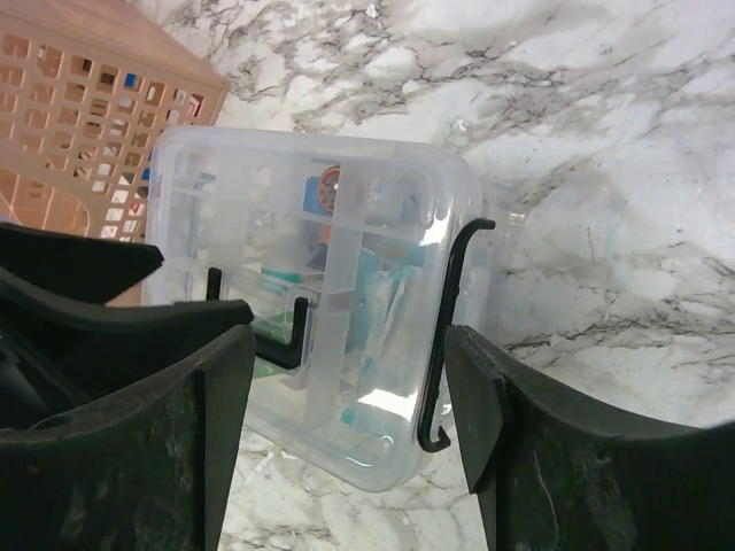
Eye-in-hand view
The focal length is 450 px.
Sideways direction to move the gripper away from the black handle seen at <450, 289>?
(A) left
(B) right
A
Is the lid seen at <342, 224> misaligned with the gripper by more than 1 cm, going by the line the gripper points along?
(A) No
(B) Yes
B
